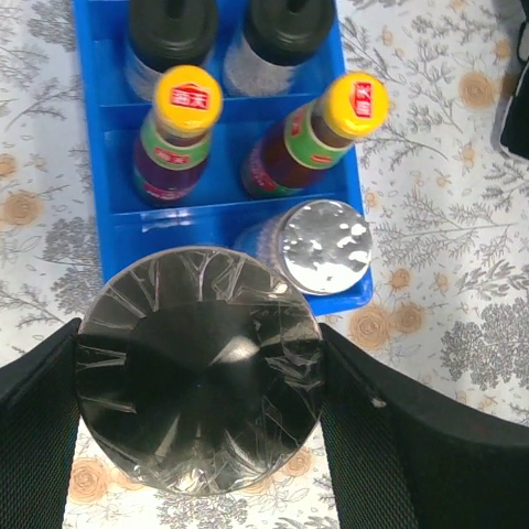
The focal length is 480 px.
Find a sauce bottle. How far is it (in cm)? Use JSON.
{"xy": [306, 142], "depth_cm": 28.2}
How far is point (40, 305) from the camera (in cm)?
40.2
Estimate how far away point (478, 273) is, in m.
0.469
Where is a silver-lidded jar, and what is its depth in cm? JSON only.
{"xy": [313, 241], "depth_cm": 27.8}
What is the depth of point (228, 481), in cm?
12.6
